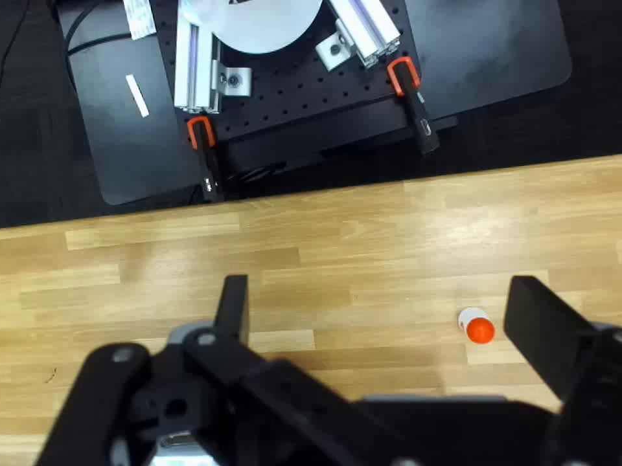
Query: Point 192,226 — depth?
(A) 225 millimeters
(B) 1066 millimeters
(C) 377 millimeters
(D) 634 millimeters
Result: (D) 634 millimeters
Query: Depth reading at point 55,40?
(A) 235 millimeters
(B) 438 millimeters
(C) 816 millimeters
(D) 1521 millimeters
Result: (D) 1521 millimeters
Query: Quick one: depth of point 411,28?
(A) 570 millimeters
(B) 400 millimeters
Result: (A) 570 millimeters
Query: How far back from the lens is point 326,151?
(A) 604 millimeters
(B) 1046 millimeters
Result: (A) 604 millimeters
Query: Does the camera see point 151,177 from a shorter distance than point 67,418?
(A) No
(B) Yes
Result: (A) No
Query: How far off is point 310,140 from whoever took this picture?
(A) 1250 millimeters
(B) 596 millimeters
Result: (B) 596 millimeters
